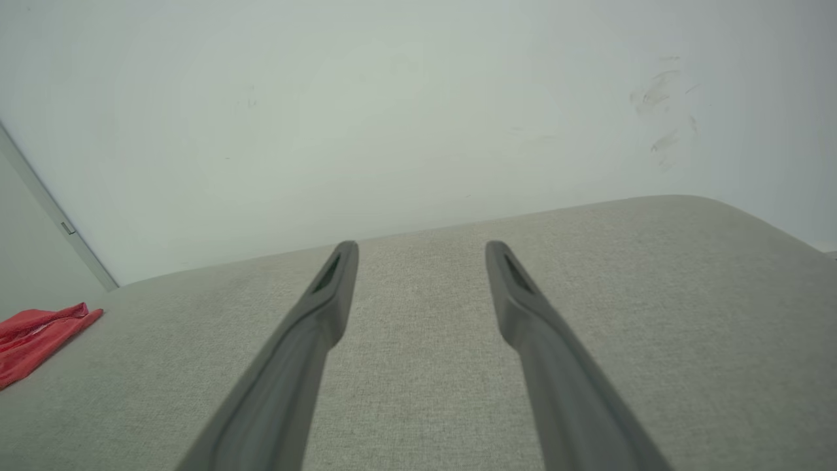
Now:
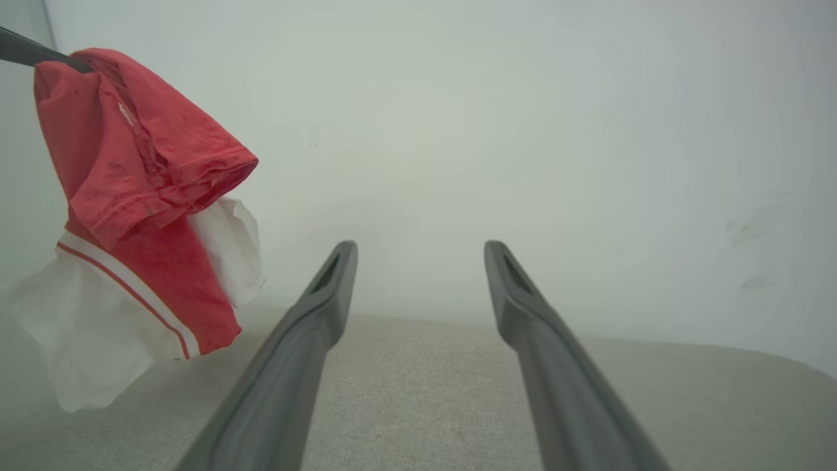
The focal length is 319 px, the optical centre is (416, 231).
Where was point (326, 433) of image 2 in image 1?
hidden
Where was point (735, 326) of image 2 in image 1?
[653, 184]
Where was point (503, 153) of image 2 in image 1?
[427, 71]
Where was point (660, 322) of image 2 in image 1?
[590, 196]
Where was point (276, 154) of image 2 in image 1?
[218, 120]
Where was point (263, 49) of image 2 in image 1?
[175, 15]
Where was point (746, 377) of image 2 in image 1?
[643, 211]
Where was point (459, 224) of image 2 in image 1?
[404, 147]
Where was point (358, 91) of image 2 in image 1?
[279, 39]
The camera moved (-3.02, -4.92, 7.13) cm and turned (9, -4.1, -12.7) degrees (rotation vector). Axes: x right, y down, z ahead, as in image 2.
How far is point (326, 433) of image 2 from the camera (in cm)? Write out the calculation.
In image 1: hidden, so can't triangulate
Depth by eye ≈ 27.0 cm
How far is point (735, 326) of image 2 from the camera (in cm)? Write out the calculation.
In image 1: (653, 184)
Lens distortion: too large to triangulate
Depth by eye ≈ 51.4 cm
